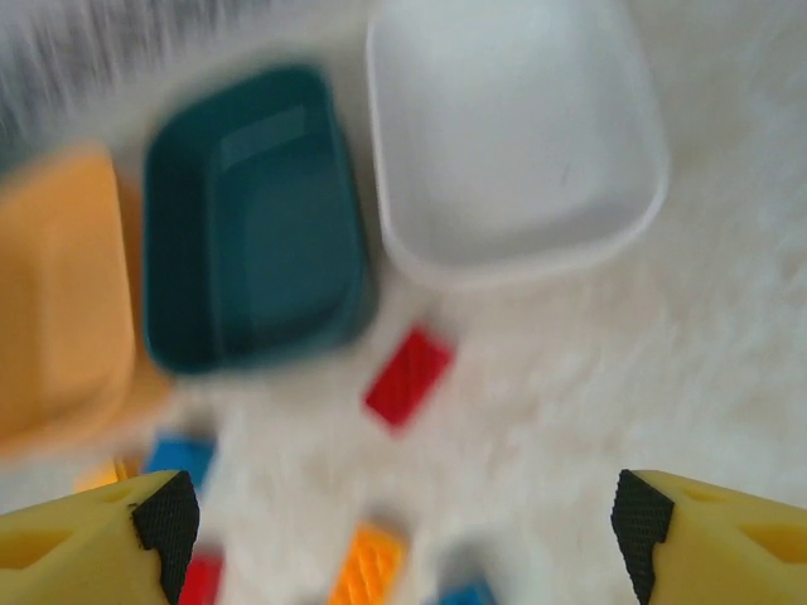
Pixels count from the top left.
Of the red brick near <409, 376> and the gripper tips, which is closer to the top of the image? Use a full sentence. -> The red brick near <409, 376> is closer to the top edge than the gripper tips.
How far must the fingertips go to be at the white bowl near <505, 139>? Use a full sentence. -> From the fingertips, the distance to the white bowl near <505, 139> comes to 331 mm.
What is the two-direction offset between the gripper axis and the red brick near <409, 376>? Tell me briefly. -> Move 4 mm right and 106 mm down.
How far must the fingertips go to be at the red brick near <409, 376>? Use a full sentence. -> From the fingertips, the distance to the red brick near <409, 376> comes to 226 mm.
